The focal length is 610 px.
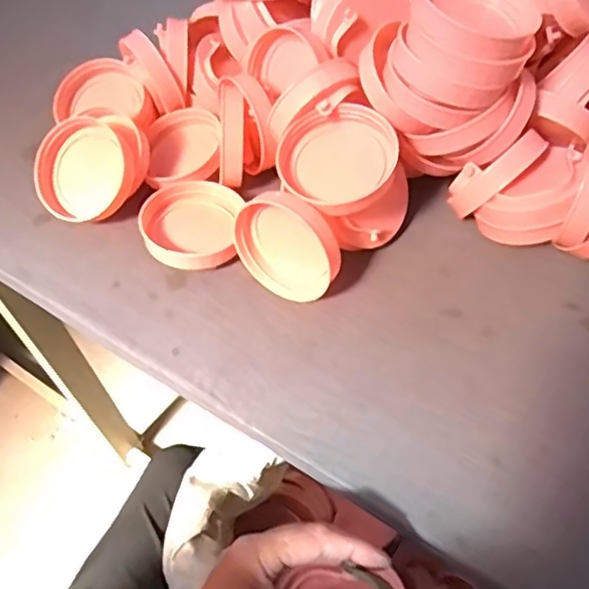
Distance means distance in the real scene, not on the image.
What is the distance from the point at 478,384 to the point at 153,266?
306 mm

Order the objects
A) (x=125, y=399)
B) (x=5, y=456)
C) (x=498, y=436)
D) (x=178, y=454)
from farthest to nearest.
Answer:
1. (x=125, y=399)
2. (x=5, y=456)
3. (x=178, y=454)
4. (x=498, y=436)

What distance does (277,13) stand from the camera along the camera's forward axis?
61.6cm

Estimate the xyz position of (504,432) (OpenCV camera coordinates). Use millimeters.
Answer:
(162, 107, 470)

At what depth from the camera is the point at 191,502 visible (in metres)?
0.57

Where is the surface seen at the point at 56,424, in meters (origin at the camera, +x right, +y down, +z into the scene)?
(-0.494, 0.270, 1.265)

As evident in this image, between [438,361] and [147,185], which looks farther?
[147,185]

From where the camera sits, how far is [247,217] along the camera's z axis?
1.705ft

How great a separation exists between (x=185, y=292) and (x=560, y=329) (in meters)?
0.33

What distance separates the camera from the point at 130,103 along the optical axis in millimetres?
671

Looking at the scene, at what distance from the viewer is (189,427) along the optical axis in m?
1.25

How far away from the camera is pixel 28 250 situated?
598 millimetres

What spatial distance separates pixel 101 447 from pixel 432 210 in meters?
0.97

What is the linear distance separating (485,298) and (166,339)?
0.916ft

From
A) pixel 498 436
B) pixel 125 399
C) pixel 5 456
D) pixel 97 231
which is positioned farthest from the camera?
pixel 125 399

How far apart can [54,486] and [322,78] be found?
106.0cm

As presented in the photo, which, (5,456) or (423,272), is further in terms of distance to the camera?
(5,456)

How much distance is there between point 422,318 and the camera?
52.0 centimetres

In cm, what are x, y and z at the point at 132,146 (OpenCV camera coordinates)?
(-15.5, -14.2, 58.3)

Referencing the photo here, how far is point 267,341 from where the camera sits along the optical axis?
1.696 feet

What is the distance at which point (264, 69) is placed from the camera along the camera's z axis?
607 millimetres

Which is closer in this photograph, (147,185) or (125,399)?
(147,185)
